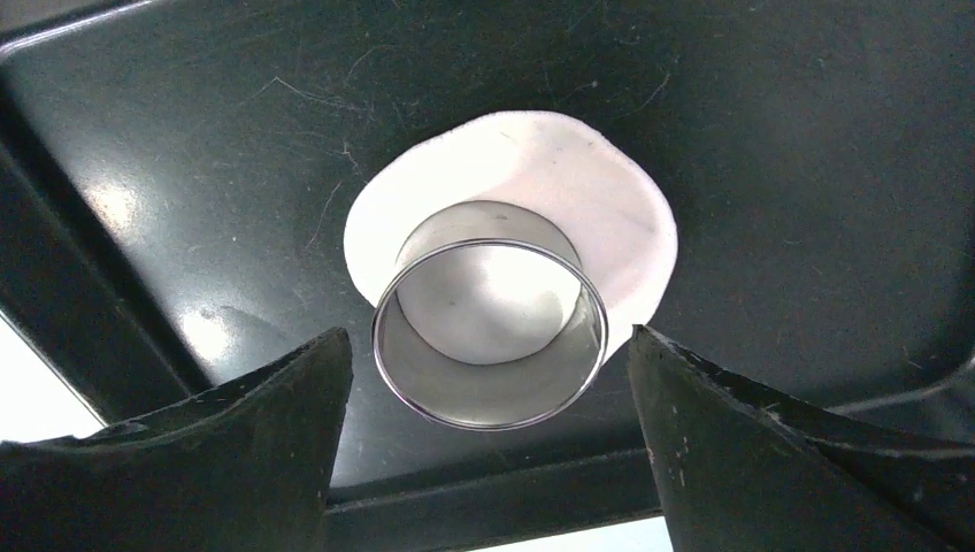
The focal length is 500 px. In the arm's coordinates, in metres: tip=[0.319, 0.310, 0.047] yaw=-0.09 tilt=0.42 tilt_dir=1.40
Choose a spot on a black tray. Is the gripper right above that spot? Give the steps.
Black tray: pixel (208, 117)
Where the gripper would land: (487, 294)
Error right in the picture ≈ -0.083 m
Error up in the picture ≈ 0.060 m
Picture right, in the arm's axes = (cos(yaw), sin(yaw)) = (cos(-0.09), sin(-0.09)) = (0.996, -0.090)
Picture up, in the arm's axes = (-sin(yaw), cos(yaw)) = (0.090, 0.996)
Move = error right × picture right + error up × picture up = -0.083 × (0.996, -0.090) + 0.060 × (0.090, 0.996) = (-0.077, 0.067) m
Goal = tip + move = (0.319, 0.310) + (-0.077, 0.067) = (0.242, 0.377) m
Length of the move = √((-0.077)² + 0.067²) = 0.102 m
Lined up (within 0.02 m)? 0.102 ≥ 0.02, so no
